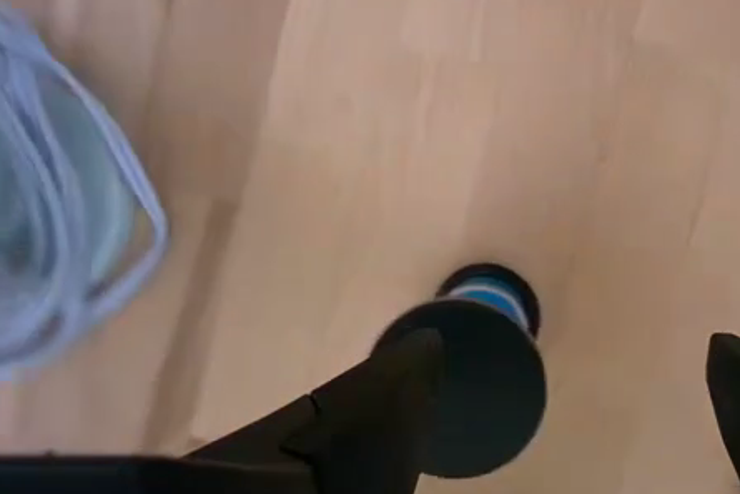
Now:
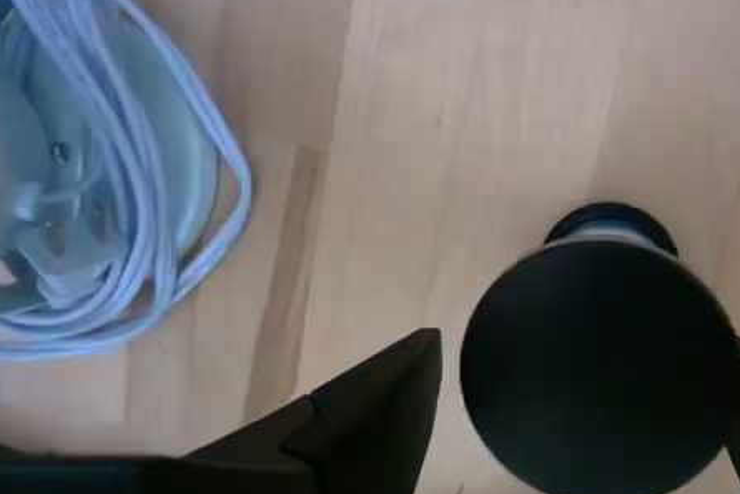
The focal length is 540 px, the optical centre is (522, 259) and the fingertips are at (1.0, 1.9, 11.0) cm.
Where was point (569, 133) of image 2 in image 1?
[447, 204]
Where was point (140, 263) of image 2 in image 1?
[50, 295]
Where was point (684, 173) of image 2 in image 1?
[536, 239]
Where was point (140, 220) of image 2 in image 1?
[57, 257]
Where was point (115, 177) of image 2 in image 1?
[37, 220]
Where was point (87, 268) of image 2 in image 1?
out of view
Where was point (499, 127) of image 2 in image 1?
[390, 196]
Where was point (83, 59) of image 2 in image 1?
[22, 122]
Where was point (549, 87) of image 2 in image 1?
[431, 167]
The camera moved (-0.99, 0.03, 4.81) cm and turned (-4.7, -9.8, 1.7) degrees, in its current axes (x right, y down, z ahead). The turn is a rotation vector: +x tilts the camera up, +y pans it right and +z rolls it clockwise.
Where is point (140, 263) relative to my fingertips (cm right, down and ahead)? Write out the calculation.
In image 1: (50, 295)
Lens distortion: small
Corrected for the turn = (50, 295) rotated by (4.7, 9.8, -1.7) degrees = (194, 260)
Parallax in x = 194 - 140 = 54 px
Pixels from centre = 194 - 522 = -328 px
Depth = (focal length * move right - pixels from centre * move ahead) / parallax = (540 * (-0.99) - (-328) * 4.81) / 54 = (-534.6 - (-1577.68)) / 54 = 1043.08 / 54 = 19.3 cm
Right of the camera: about -13.8 cm
Down from the camera: about 0.1 cm
Offset = (right, down, depth) - fingertips = (-13.8, 0.1, 19.3) - (1.0, 1.9, 11.0) = (-14.8, -1.8, 8.3) cm
If I closed now, would that point be between the fingertips? no
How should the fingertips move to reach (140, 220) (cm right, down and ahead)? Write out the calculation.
In image 1: (57, 257)
Lens distortion: small
Corrected for the turn = (57, 257) rotated by (4.7, 9.8, -1.7) degrees = (197, 226)
Parallax in x = 197 - 140 = 57 px
Pixels from centre = 197 - 522 = -325 px
Depth = (focal length * move right - pixels from centre * move ahead) / parallax = (540 * (-0.99) - (-325) * 4.81) / 57 = (-534.6 - (-1563.25)) / 57 = 1028.65 / 57 = 18.0 cm
Right of the camera = (x - centre x) * depth / focal length = (140 - 522) * 18.0 / 540 = -12.7 cm
Down from the camera = (y - centre y) * depth / focal length = (220 - 259) * 18.0 / 540 = -1.3 cm
Offset = (right, down, depth) - fingertips = (-12.7, -1.3, 18.0) - (1.0, 1.9, 11.0) = (-13.7, -3.2, 7.0) cm
If I closed now, would that point be between the fingertips? no
